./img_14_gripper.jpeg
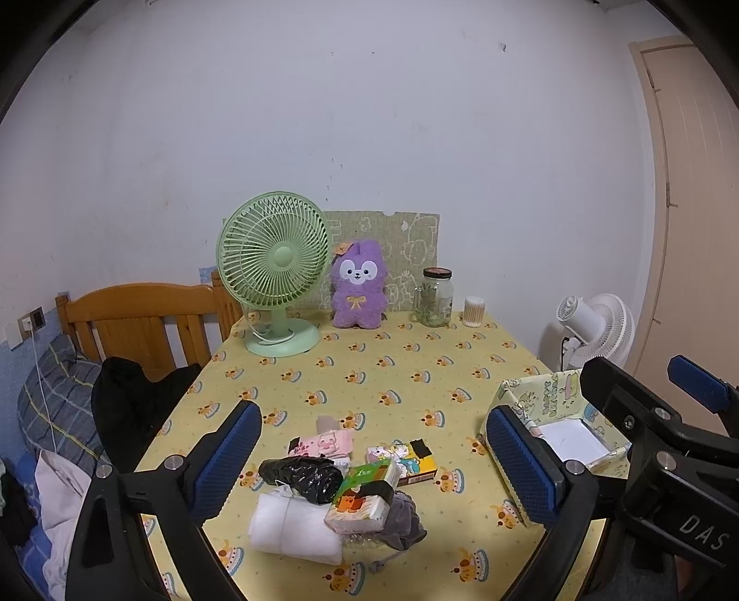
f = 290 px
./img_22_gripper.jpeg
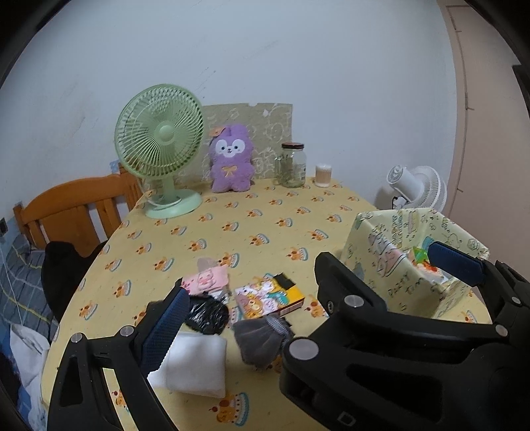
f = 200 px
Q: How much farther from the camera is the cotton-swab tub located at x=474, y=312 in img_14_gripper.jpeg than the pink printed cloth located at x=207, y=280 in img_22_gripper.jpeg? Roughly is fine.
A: 44 centimetres
